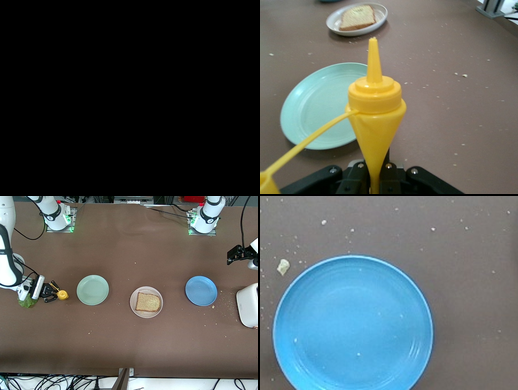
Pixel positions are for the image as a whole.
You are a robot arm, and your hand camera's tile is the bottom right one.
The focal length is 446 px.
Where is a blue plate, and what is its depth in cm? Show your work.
Location: (352, 333)
Opposite edges: (273, 334), (433, 334)
Apparent span = 433 − 273 = 160 px
Actual span ≈ 20.0 cm
Distance from the camera = focal length × actual span / apparent span = 446 × 20.0 / 160 = 55.8 cm
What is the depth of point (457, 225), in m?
0.561
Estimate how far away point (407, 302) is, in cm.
55.9
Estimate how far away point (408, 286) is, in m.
0.551
